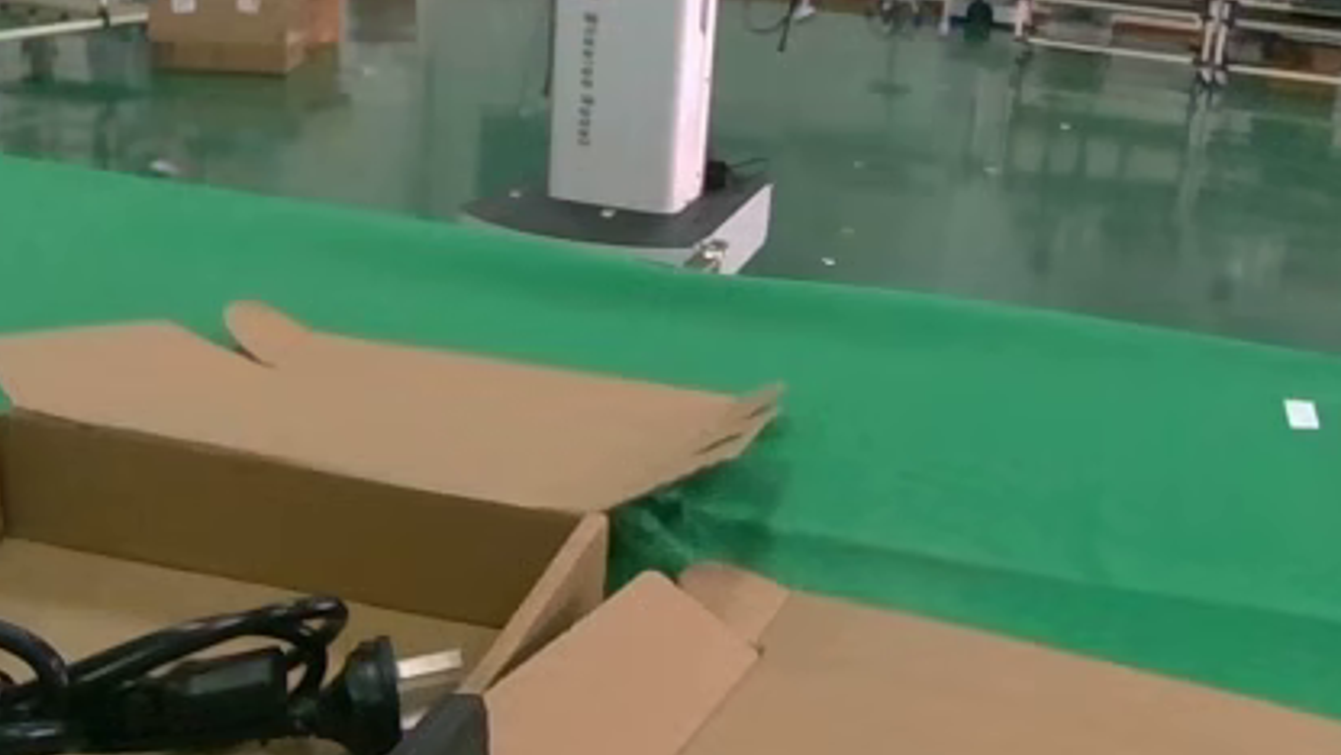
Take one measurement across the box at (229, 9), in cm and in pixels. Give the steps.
Real size ≈ 70.3 cm
Endpoints: (153, 6), (343, 14)
Size in the image = √((343 − 153)² + (14 − 6)²) = 190 px
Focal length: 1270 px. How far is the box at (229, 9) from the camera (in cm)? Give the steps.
Depth = focal length × real size / size in the image = 1270 × 70.3 / 190 = 469.9 cm
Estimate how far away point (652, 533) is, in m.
0.510
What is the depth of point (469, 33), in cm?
562.3
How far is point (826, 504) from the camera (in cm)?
56.2
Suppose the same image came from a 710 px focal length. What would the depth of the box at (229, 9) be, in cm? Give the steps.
Depth = focal length × real size / size in the image = 710 × 70.3 / 190 = 262.7 cm
